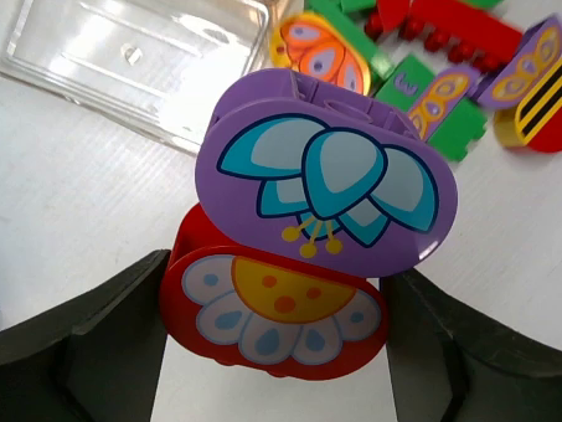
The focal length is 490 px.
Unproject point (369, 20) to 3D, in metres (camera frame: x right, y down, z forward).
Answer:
(0.050, -0.109, 0.276)

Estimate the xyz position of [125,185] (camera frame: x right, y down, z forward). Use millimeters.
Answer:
(-97, -16, 307)

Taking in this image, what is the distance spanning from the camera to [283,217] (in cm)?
11.5

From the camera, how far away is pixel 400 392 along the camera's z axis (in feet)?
0.389

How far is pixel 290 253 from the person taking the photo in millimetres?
121

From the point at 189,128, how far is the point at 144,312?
0.655 ft

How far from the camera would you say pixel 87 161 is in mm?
307

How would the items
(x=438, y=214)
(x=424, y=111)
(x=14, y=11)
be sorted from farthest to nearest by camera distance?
1. (x=14, y=11)
2. (x=424, y=111)
3. (x=438, y=214)

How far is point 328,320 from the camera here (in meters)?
0.130

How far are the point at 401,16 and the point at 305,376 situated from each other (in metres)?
0.207

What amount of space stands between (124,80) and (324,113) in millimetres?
231

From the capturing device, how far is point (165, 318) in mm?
131

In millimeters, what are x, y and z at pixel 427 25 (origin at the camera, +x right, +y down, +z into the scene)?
(82, -104, 270)

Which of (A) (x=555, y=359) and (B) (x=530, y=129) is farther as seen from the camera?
(B) (x=530, y=129)

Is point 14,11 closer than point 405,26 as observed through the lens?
No

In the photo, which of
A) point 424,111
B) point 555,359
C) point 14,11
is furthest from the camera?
point 14,11

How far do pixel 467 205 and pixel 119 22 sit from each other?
0.798ft

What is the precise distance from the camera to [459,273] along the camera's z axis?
0.308m

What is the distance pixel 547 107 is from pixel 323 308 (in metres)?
0.214

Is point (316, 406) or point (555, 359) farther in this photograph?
point (316, 406)

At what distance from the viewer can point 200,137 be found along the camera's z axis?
0.304m

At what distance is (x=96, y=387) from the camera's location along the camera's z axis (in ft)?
0.303

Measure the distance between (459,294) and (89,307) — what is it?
0.860 ft
